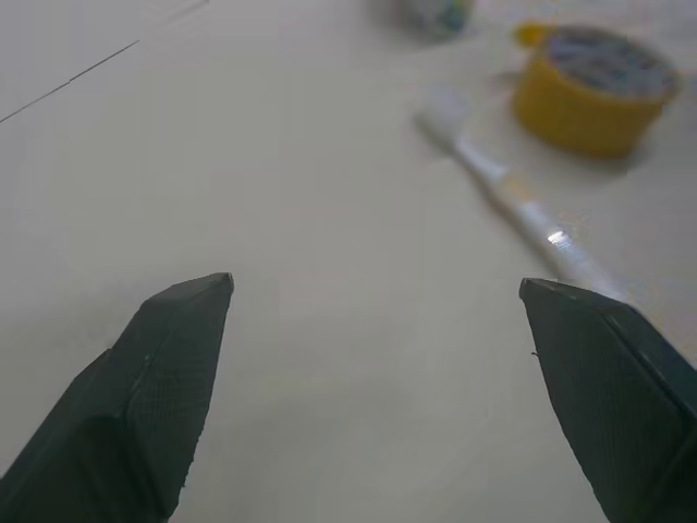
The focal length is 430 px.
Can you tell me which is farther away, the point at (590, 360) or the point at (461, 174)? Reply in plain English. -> The point at (461, 174), by depth.
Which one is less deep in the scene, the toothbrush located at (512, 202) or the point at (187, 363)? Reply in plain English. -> Should be the point at (187, 363).
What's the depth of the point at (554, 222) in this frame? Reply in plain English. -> The point at (554, 222) sits about 10.0 inches away.
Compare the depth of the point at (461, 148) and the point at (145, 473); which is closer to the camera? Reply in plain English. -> the point at (145, 473)
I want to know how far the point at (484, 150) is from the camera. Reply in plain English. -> I'd estimate 11.3 inches.
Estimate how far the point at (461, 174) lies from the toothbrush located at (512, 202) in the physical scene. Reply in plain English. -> ~1.4 inches
